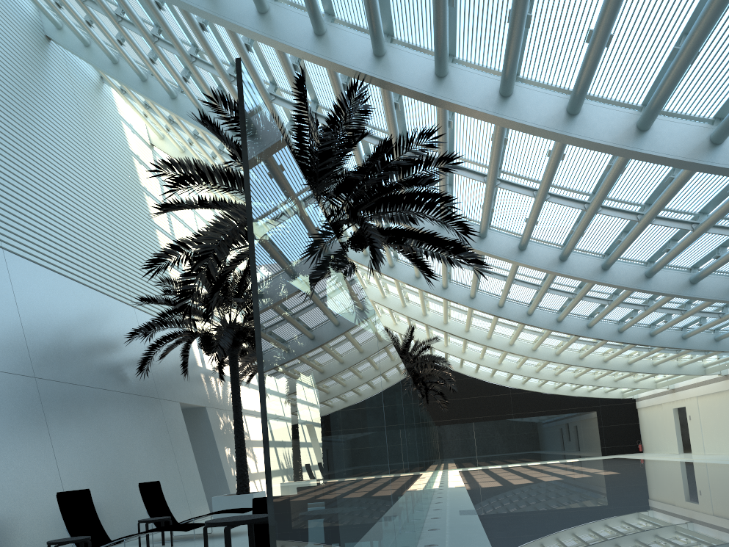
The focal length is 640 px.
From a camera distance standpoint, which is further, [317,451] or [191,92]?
[191,92]

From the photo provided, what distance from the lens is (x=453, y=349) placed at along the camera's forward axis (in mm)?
32858

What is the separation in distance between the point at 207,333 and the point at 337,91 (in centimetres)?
671

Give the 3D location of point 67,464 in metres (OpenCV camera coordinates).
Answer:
(-5.40, 3.43, 11.22)

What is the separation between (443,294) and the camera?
21.3 metres

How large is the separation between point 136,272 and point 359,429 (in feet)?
50.5

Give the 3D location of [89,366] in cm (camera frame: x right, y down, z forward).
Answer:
(-582, 196, 1344)

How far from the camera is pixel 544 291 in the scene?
17.7m

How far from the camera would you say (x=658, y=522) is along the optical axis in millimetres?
8805

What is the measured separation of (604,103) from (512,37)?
6.67ft

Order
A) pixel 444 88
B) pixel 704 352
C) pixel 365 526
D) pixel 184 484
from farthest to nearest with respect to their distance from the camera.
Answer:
pixel 704 352
pixel 184 484
pixel 444 88
pixel 365 526

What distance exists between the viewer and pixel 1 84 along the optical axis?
14.8 meters

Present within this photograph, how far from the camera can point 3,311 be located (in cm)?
1131

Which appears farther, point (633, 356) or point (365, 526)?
point (633, 356)

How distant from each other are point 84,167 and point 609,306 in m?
14.4

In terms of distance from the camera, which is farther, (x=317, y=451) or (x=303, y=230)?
(x=303, y=230)

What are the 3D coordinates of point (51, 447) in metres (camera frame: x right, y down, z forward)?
(-5.55, 3.04, 10.95)

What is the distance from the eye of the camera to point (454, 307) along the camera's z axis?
79.7 feet

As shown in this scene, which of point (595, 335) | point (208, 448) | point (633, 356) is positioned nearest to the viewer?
point (208, 448)

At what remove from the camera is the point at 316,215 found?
11.2 ft

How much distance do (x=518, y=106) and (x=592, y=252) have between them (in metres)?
6.56

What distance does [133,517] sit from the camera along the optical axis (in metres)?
12.6

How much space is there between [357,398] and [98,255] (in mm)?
13724
